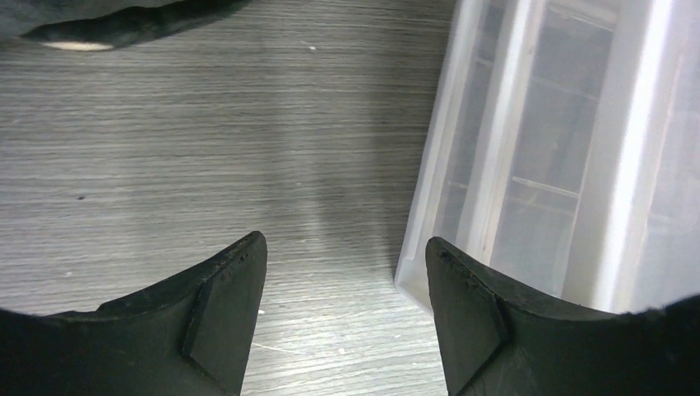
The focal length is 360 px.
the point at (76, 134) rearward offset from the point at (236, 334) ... 3.2 inches
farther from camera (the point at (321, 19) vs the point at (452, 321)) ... The point at (321, 19)
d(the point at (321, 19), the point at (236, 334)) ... 7.3 inches
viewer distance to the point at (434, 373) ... 9.1 inches
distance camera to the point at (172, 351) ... 2.8 inches
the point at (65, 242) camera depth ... 7.5 inches
